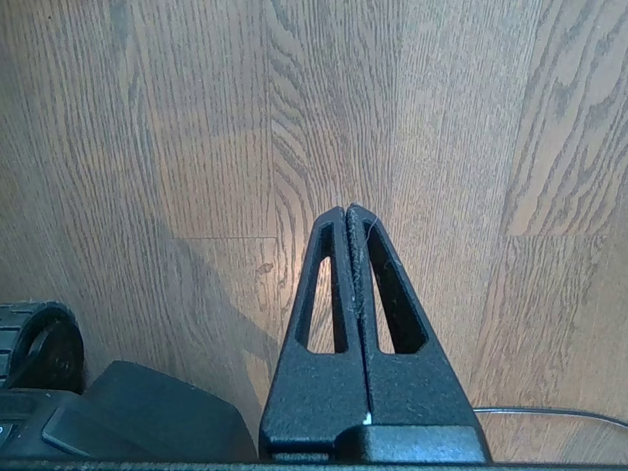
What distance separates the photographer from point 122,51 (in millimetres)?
394

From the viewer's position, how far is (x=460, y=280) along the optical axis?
19.12 inches

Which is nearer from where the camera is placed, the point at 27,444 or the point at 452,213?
the point at 27,444

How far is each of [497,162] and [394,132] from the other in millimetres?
111

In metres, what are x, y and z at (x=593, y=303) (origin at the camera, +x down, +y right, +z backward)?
(0.081, 0.332, -0.500)

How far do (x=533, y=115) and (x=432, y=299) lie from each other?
0.223 metres

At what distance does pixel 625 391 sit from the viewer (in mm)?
556

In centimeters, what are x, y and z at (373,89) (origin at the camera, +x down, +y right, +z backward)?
(-14.0, 5.6, -40.4)

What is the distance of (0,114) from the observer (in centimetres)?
41.9

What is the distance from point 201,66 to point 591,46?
36.2cm

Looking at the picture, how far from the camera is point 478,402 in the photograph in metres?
0.559

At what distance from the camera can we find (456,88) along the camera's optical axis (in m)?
0.403

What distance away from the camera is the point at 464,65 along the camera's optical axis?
0.395m

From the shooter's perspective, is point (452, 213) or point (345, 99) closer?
point (345, 99)

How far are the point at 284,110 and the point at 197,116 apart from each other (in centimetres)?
8.8

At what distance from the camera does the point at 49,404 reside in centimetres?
33.5

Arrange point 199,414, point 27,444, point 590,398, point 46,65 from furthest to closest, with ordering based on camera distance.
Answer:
point 590,398
point 199,414
point 46,65
point 27,444
